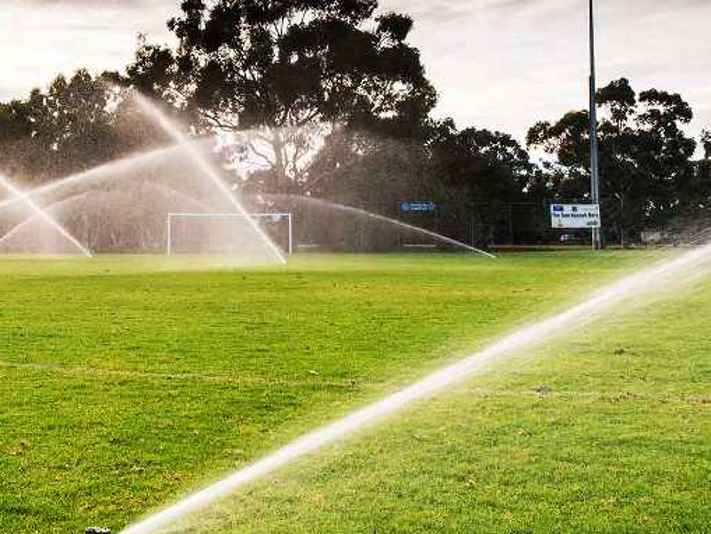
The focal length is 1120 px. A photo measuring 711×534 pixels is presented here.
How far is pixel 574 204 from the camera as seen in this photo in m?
56.5

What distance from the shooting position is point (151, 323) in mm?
13876

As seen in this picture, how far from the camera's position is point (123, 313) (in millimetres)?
15335

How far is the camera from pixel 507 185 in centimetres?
7438

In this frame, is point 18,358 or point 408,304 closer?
point 18,358

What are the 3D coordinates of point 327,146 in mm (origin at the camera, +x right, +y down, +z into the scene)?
(-1648, -6798, 63998)

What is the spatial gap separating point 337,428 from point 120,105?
60.9m

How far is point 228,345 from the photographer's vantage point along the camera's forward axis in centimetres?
1145

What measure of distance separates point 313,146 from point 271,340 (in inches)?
2088

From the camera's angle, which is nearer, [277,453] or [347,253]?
[277,453]

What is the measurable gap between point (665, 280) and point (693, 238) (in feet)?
160

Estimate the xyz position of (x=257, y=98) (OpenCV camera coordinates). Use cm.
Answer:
(-568, -973, 6511)

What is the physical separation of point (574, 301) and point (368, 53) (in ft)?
155

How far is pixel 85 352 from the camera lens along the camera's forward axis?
1059cm

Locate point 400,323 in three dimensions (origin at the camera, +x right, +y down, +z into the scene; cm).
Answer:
(55, 73, 1463)

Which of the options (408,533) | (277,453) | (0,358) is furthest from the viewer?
(0,358)

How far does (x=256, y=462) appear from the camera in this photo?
602cm

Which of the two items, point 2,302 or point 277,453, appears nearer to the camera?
point 277,453

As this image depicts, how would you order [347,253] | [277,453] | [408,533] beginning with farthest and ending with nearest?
[347,253] → [277,453] → [408,533]

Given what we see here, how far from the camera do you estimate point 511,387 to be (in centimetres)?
892

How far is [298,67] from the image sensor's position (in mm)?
64370

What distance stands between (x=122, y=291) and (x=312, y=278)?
688 centimetres

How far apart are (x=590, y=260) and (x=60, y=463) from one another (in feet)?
126
